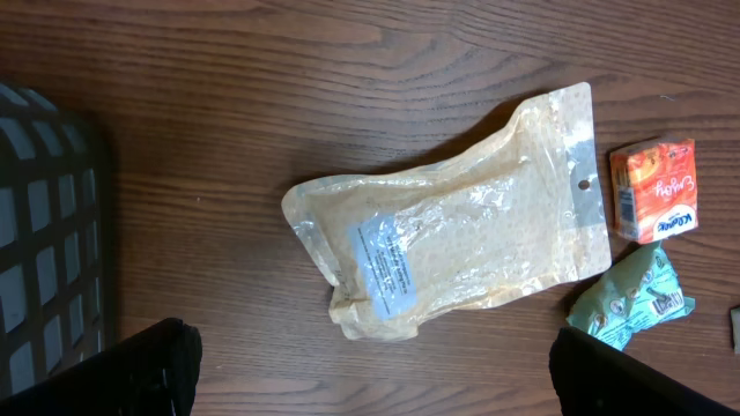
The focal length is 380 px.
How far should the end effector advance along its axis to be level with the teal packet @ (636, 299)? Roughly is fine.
16 cm

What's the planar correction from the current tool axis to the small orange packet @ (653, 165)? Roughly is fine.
21 cm right, 2 cm down

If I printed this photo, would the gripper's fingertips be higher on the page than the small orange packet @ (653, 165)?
no

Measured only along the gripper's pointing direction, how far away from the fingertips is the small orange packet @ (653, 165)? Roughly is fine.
20 cm

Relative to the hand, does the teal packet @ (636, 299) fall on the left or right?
right

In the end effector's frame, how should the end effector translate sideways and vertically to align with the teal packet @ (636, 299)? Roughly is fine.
21 cm right, 12 cm down

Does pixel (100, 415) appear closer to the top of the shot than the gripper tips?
no

